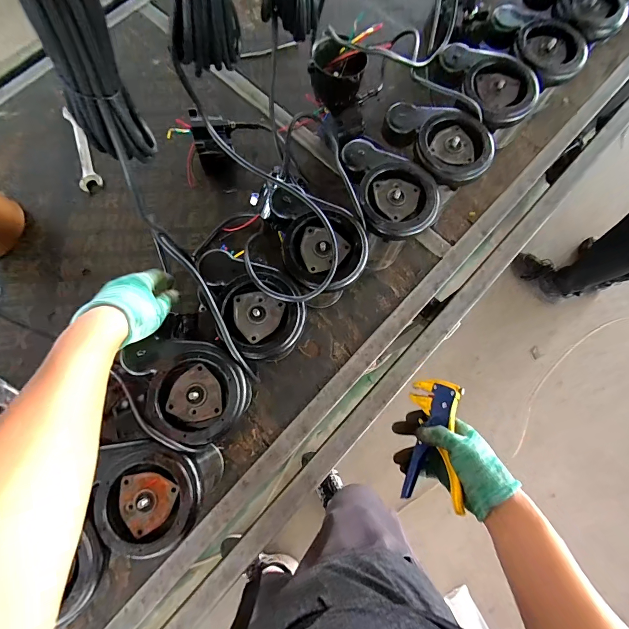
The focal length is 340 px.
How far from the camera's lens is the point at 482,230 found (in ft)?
2.14

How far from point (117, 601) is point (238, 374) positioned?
1.391ft

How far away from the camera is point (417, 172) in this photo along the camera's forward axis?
0.50m

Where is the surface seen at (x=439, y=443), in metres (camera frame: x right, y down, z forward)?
(0.163, 0.169, 0.444)

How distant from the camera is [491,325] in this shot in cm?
140.2

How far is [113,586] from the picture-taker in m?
0.52

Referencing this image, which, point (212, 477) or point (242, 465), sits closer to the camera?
point (212, 477)

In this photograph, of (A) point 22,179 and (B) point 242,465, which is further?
(A) point 22,179

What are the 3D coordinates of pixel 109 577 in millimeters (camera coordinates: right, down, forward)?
(-315, 404, 523)

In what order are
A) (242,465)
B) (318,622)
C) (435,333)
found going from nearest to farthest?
(318,622)
(242,465)
(435,333)

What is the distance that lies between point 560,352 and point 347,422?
48.55 inches

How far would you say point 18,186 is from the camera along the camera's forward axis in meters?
0.68

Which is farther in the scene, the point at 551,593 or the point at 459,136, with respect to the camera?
the point at 459,136

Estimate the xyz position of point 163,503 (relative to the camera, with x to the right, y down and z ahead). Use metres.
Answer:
(-0.176, 0.220, 0.396)

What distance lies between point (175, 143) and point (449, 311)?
644 mm

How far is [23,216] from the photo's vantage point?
660 millimetres

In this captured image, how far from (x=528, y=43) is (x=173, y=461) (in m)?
0.82

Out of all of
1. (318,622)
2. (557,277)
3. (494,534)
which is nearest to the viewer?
(318,622)

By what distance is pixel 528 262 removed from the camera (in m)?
1.35

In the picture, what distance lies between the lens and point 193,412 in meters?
0.42

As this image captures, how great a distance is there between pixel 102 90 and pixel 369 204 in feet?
1.06

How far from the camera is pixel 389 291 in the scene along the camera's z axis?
640 millimetres

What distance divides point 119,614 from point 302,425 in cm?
38.7
